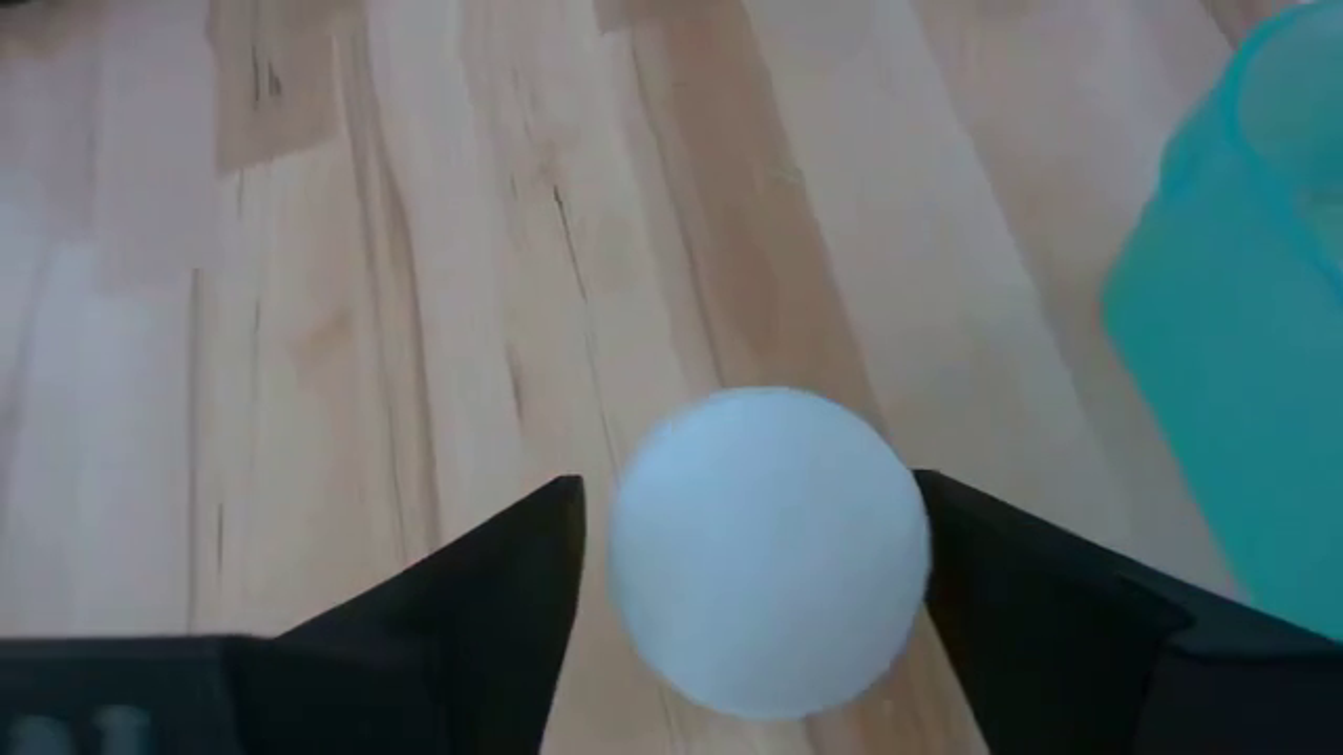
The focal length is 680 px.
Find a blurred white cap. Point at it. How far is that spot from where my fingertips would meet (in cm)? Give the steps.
Where the fingertips would meet: at (741, 502), depth ≈ 11.0 cm
Blurred white cap: at (766, 550), depth ≈ 8.6 cm
Forward = object depth - fingertip depth = 8.6 - 11.0 = -2.4 cm
Right of the fingertips ≈ 0.1 cm
Down from the fingertips ≈ 0.2 cm
Straight-line distance = √(forward² + right² + down²) = √((-2.4)² + 0.1² + 0.2²) = 2.4 cm
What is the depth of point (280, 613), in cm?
17.1
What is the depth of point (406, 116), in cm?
21.1
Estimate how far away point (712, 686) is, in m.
0.09
